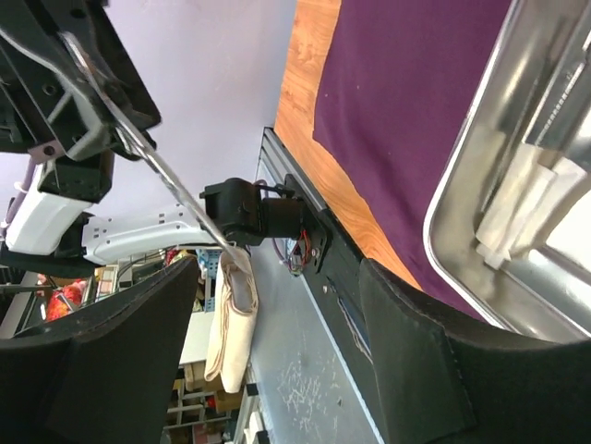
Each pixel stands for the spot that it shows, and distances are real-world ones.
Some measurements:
Operator: Now find how far the point at (x=575, y=120) is from the point at (x=163, y=361).
Robot: 237 mm
Operator: Quick one: depth of the point at (x=575, y=120)?
Robot: 198 mm
Operator: Give me the depth of the point at (x=505, y=117).
Robot: 220 mm
Operator: Quick one: depth of the point at (x=423, y=287)?
Robot: 286 mm
Operator: What distance is the point at (x=163, y=361) from the camera at?
Robot: 110 mm
Operator: How far back from the lens is the point at (x=173, y=330)?
Robot: 118 mm
Operator: Depth of the point at (x=331, y=410) from the viewer?
Robot: 471 mm
